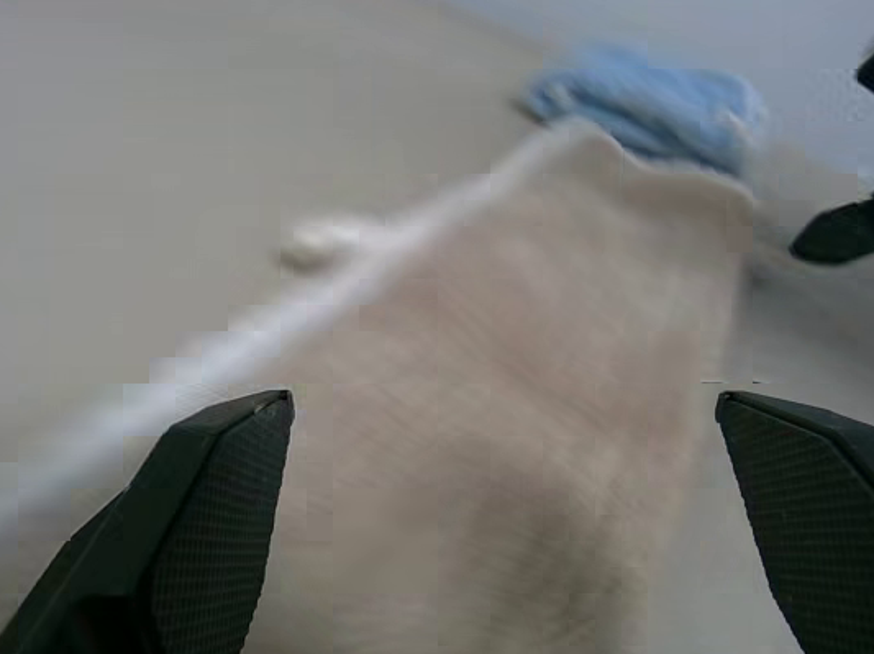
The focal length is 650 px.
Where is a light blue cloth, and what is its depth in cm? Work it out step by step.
Location: (702, 118)
Endpoints: (537, 77), (761, 135)
Span in pixels = √((761 - 537)² + (135 - 77)²) = 231 px
Real span ≈ 15.6 cm
Depth = focal length · real span / span in pixels = 650 · 15.6 / 231 = 43.9 cm
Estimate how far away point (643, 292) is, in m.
0.27
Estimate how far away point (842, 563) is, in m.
0.07
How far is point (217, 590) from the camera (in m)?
0.07
